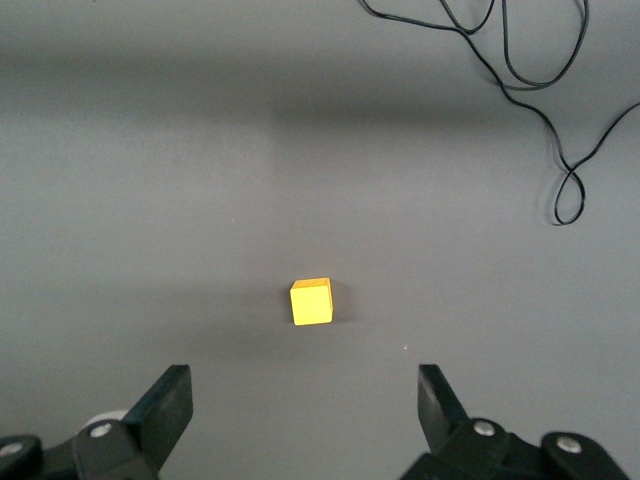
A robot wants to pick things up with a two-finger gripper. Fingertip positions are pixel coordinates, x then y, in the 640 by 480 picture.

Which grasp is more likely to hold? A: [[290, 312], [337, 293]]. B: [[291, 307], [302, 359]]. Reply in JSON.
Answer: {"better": "A", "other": "finger_hits_object"}

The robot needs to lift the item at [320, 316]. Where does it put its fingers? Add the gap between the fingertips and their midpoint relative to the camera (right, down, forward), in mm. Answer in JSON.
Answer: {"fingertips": [[287, 302], [338, 297]], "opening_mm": 71, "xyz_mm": [-13, 81, 541]}

